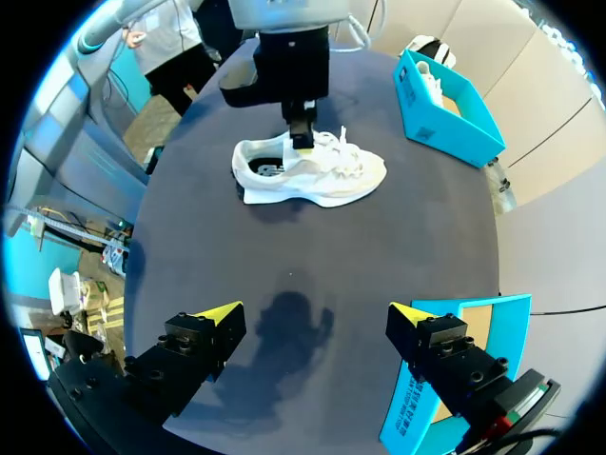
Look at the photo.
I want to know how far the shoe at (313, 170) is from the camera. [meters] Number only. 0.296
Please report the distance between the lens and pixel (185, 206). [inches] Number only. 15.0
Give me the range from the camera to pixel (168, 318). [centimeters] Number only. 31.6
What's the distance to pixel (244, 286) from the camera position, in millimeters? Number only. 341
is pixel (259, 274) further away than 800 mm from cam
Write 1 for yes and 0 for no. 0
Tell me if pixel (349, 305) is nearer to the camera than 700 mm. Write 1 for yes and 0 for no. 1
